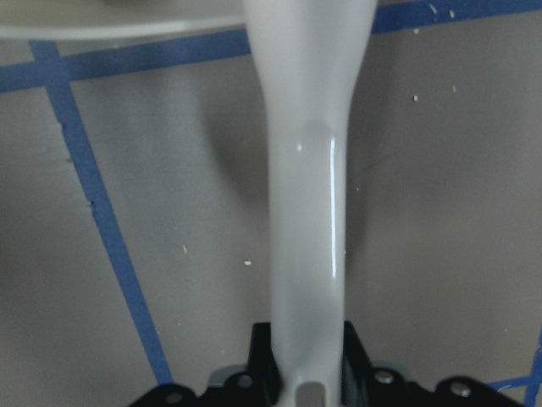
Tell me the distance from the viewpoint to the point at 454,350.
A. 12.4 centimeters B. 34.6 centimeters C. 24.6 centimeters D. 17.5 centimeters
C. 24.6 centimeters
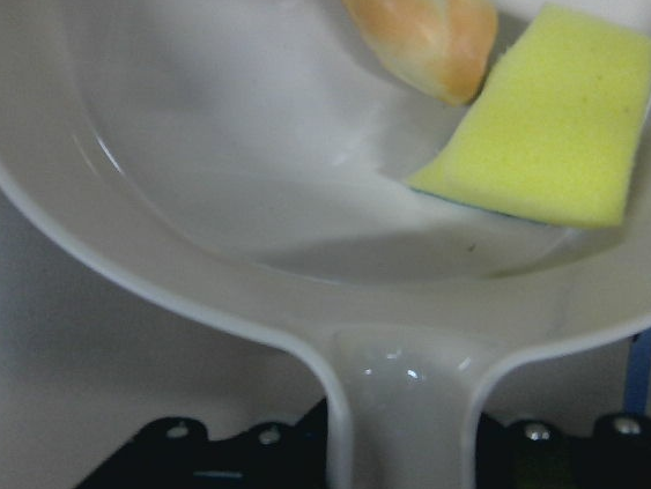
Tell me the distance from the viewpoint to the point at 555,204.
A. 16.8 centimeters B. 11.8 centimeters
A. 16.8 centimeters
